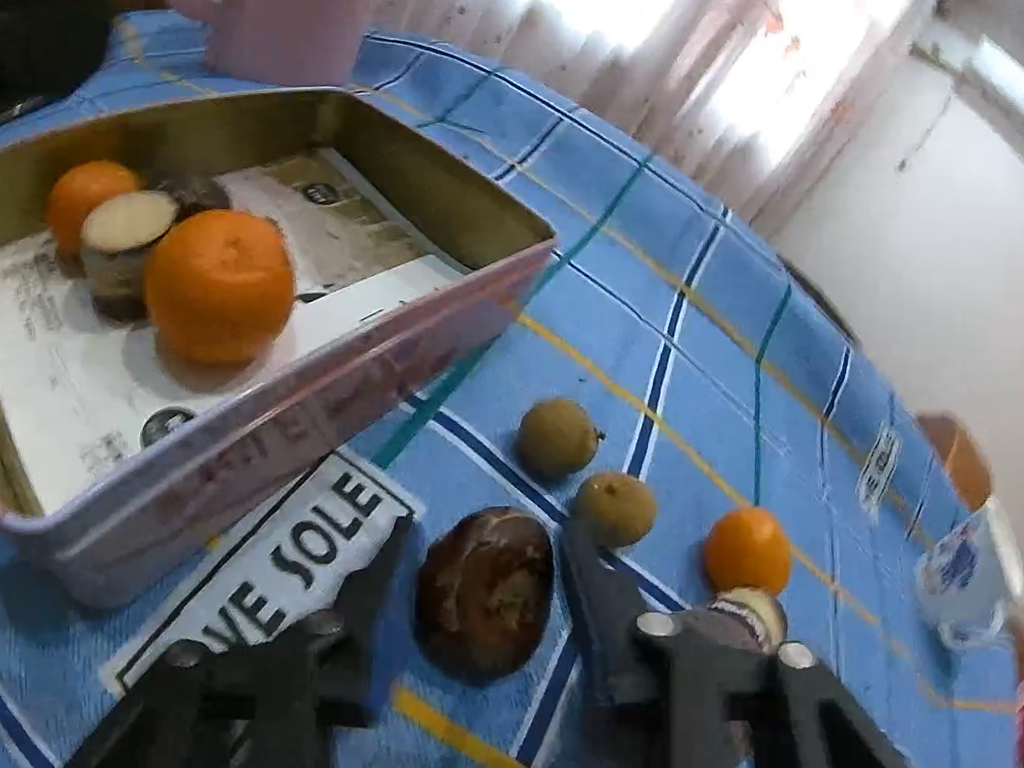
Input: If you cropped rows off the bottom of the photo one at a time, which of the small dark brown fruit at <486, 580> or the small tan fruit at <559, 436> would disappear first?
A) the small dark brown fruit
B) the small tan fruit
Output: A
Input: If the arm drove the camera straight at either of the small tan fruit at <559, 436> or the small dark brown fruit at <486, 580> at the same speed, which would leave less time to stop before impact?
A) the small dark brown fruit
B) the small tan fruit
Output: A
Input: Calling sorted(objects, key=lambda o: o.y) on pixel coordinates with y pointing down, which is first, the small tan fruit at <559, 436> or the small dark brown fruit at <486, 580>?
A) the small dark brown fruit
B) the small tan fruit
Output: B
Input: Which of the small dark brown fruit at <486, 580> or the small tan fruit at <559, 436> could a straight wire from the camera reach using the shorter length?
A) the small tan fruit
B) the small dark brown fruit
Output: B
